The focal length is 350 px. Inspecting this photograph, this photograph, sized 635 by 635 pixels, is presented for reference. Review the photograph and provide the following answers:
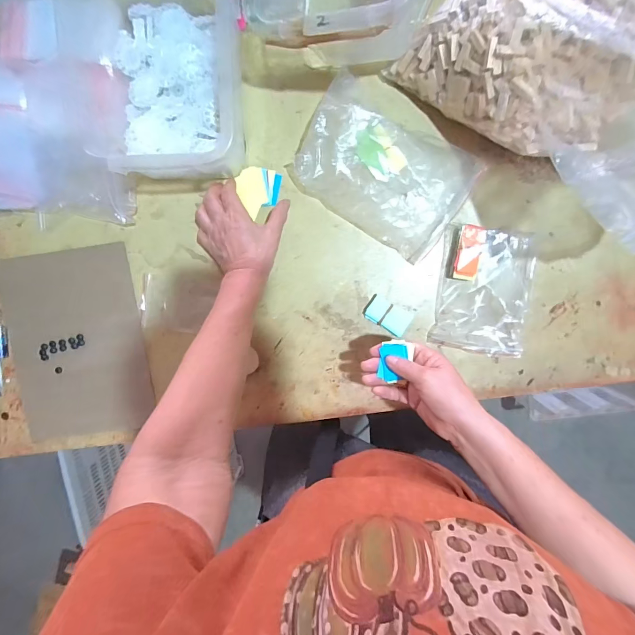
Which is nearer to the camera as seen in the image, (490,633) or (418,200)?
(490,633)

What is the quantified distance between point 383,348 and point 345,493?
0.17m

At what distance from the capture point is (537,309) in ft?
1.65

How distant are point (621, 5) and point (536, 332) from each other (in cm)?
36.7

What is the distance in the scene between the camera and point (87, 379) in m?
0.55

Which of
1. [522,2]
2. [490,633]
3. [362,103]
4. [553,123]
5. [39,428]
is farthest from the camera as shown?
[39,428]

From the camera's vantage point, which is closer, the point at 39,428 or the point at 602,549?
the point at 602,549

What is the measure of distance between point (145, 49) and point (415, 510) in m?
0.61

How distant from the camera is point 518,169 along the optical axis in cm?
47.6

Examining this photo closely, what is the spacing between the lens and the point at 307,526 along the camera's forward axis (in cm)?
27.3

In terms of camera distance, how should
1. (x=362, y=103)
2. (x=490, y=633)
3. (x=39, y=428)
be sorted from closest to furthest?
(x=490, y=633) → (x=362, y=103) → (x=39, y=428)

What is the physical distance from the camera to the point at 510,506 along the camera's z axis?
343 mm

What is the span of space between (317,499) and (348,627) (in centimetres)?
11.3

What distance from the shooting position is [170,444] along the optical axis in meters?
0.29

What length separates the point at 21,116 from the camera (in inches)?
18.09

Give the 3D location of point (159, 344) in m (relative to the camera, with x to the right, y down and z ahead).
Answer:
(-0.236, 0.041, 0.529)

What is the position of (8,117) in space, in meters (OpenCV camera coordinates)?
(-0.398, -0.259, 0.456)

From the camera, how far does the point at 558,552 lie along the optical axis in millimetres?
311

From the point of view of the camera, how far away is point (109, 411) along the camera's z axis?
0.55 metres

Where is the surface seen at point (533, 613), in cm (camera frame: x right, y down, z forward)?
(12.7, 17.4, 20.7)

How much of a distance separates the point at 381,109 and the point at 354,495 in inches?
18.44

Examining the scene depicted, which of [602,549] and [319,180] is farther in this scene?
[319,180]

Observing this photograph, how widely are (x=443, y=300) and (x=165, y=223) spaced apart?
0.42 metres
